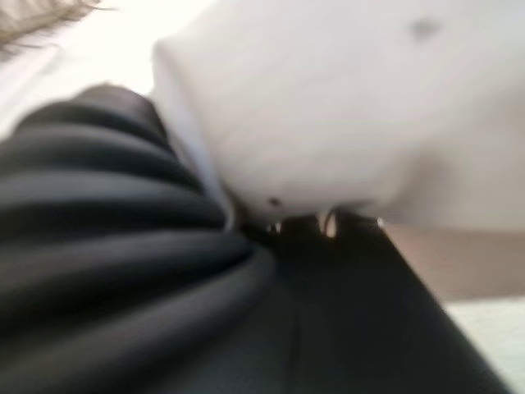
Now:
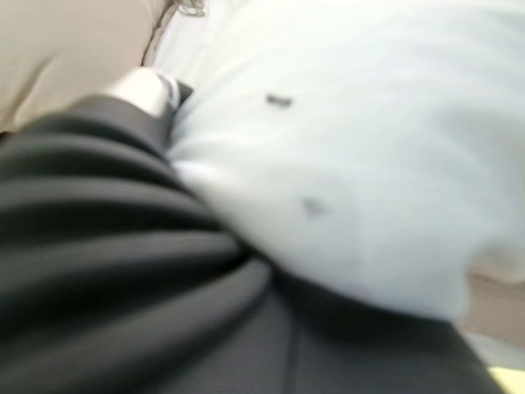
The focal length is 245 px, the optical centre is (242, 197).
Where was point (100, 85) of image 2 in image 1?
out of view
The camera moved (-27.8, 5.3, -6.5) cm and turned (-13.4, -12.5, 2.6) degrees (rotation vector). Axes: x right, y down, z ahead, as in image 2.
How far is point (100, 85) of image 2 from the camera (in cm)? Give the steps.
Match in image 1: out of view, so can't triangulate
Estimated depth: about 42.7 cm
